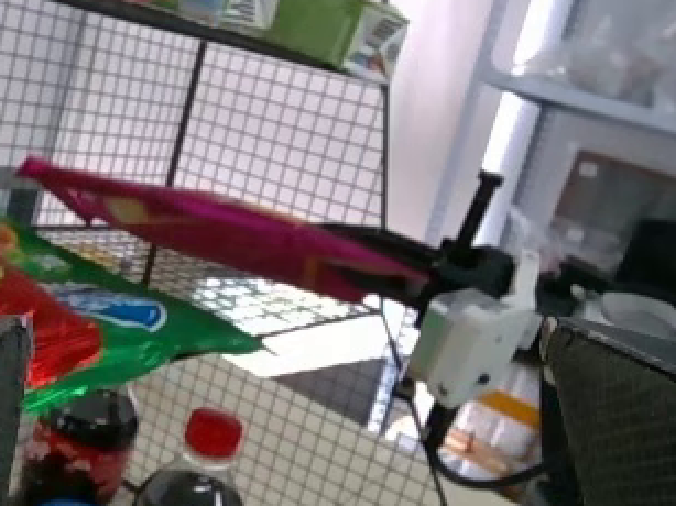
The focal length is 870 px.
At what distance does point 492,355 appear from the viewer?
1.217ft

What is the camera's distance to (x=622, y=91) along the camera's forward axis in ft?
5.332

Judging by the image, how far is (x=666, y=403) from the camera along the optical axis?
8.4cm

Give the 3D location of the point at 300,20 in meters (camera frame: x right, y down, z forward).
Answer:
(-0.020, -0.121, 0.459)

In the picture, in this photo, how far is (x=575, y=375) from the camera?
104mm

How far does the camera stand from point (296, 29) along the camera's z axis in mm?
458

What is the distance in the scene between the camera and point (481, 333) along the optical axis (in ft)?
1.181

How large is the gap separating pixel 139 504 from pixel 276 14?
0.857ft

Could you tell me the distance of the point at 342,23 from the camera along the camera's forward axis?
456mm

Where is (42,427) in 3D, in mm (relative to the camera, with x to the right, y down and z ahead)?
(-160, 95, 451)

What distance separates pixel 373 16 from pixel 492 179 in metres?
0.106

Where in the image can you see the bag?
[210,218]

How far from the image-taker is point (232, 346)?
331 millimetres
